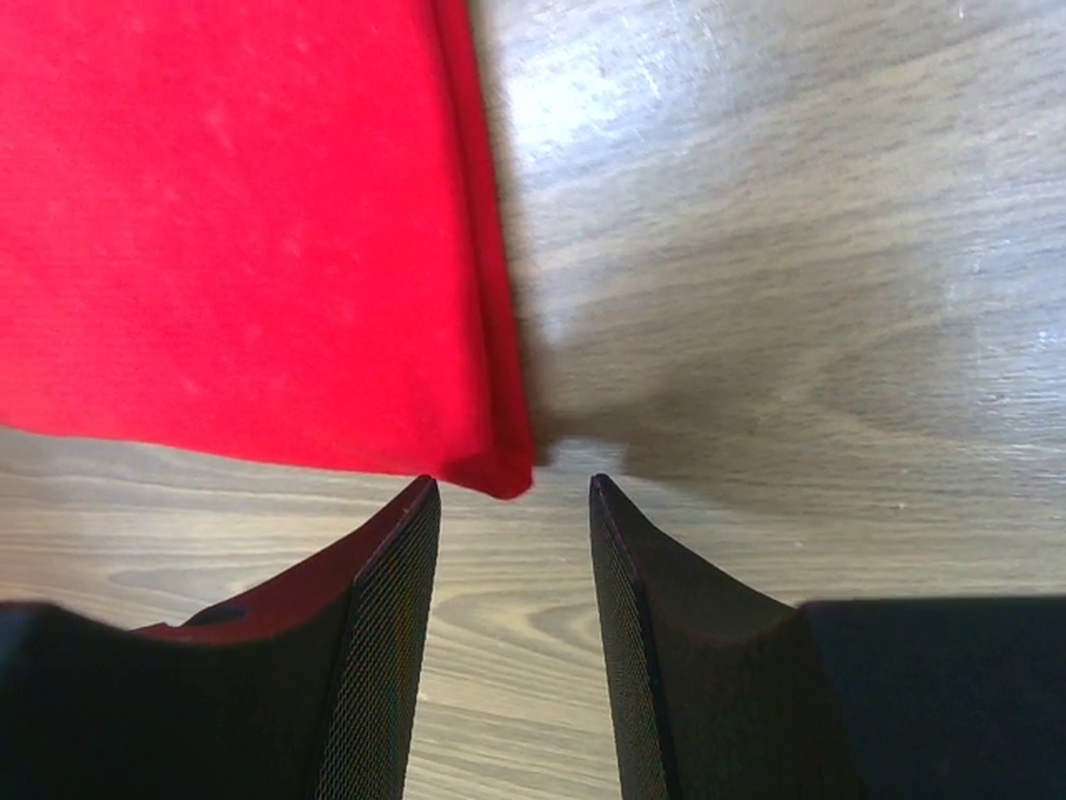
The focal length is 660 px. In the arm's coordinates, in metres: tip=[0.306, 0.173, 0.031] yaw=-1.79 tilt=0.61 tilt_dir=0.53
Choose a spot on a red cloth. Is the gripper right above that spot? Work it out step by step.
Red cloth: at (254, 265)
Where the gripper would land: (534, 464)
Gap right in the picture ≈ -0.067 m
Gap up in the picture ≈ 0.046 m
Picture right, in the arm's axes = (cos(yaw), sin(yaw)) = (cos(-1.79), sin(-1.79)) = (-0.217, -0.976)
Picture up, in the arm's axes = (-sin(yaw), cos(yaw)) = (0.976, -0.217)
Move = gap right × picture right + gap up × picture up = -0.067 × (-0.217, -0.976) + 0.046 × (0.976, -0.217) = (0.059, 0.055) m
New position = tip + move = (0.306, 0.173) + (0.059, 0.055) = (0.365, 0.228) m
Length of the move = √(0.059² + 0.055²) = 0.081 m
Lined up (within 0.02 m)? 0.081 ≥ 0.02, so no
